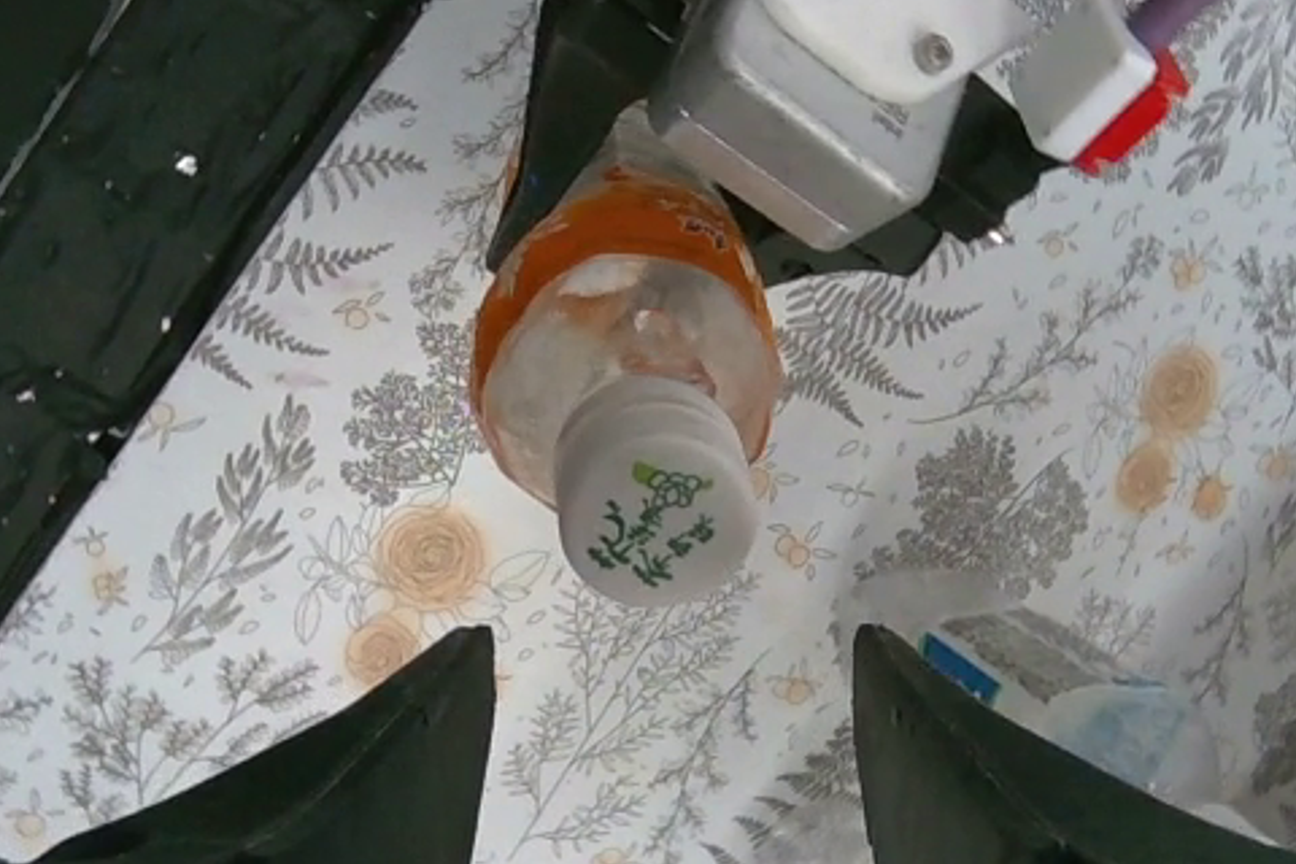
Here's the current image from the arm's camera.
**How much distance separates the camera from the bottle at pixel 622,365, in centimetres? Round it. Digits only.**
18

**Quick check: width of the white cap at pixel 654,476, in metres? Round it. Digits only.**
0.03

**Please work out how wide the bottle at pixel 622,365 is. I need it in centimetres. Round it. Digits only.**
6

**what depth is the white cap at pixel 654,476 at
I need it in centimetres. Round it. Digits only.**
15

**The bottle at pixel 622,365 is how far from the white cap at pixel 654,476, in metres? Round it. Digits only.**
0.03

